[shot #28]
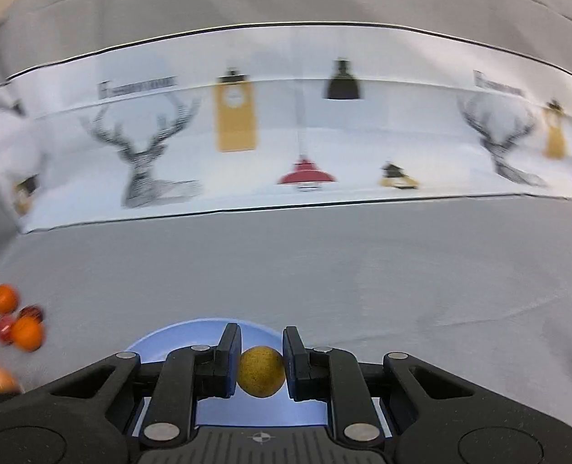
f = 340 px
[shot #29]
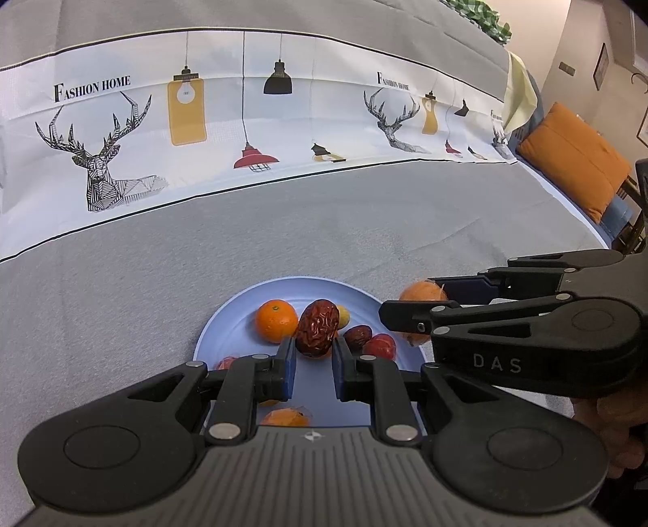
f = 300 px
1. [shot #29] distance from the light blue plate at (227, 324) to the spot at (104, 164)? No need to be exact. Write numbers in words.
thirty-two centimetres
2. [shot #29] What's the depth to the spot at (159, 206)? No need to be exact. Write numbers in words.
thirty-five centimetres
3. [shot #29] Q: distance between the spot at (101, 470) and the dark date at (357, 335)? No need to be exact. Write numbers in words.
twenty-three centimetres
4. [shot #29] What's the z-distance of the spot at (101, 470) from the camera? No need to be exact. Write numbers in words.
four centimetres
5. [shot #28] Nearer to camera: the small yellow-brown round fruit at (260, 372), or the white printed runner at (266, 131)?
the small yellow-brown round fruit
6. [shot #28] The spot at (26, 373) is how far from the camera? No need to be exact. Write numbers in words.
twenty-four centimetres
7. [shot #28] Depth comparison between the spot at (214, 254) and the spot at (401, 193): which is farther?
the spot at (401, 193)
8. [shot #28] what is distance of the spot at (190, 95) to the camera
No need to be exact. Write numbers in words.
forty-seven centimetres
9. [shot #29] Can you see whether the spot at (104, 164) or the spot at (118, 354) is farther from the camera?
the spot at (104, 164)
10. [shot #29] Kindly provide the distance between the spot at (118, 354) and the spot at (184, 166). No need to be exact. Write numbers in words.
thirty centimetres
